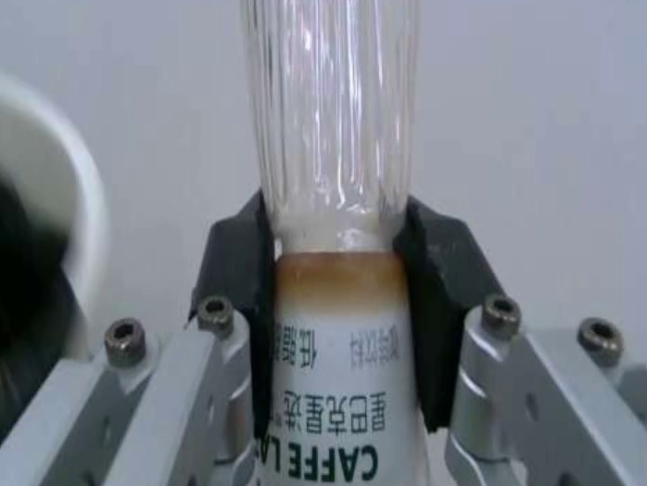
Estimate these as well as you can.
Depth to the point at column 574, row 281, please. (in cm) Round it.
38 centimetres

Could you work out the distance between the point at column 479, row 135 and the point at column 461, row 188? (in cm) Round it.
4 centimetres

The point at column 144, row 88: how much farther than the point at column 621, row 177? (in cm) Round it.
14 centimetres

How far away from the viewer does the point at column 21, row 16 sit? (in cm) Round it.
53 centimetres

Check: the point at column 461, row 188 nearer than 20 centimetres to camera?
Nope

